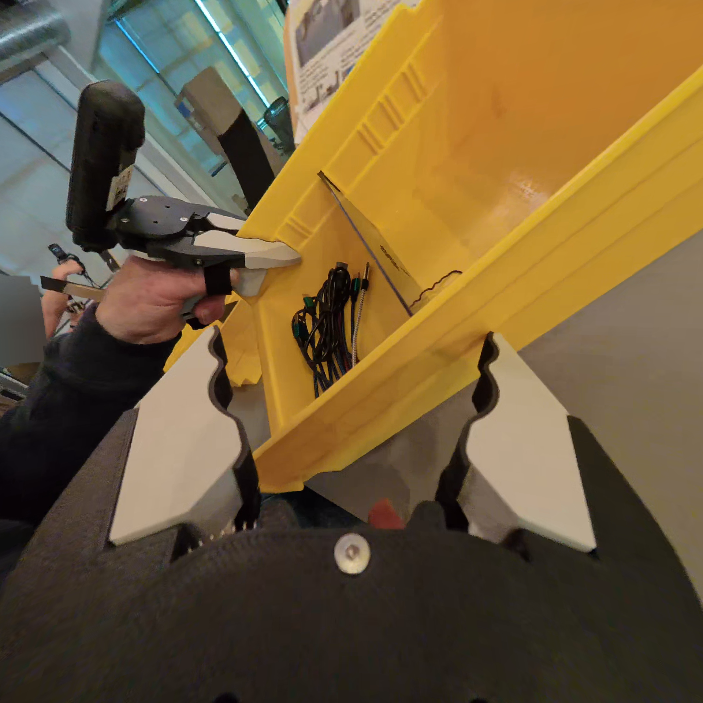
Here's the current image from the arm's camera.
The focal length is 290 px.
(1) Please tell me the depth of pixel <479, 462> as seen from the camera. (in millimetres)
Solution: 69 mm
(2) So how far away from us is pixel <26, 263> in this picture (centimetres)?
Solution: 372 cm
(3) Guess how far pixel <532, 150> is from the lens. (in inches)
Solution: 8 in
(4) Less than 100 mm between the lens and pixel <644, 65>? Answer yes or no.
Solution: no
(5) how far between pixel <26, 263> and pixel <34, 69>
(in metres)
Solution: 2.37 m
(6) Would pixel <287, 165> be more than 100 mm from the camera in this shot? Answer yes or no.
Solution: yes
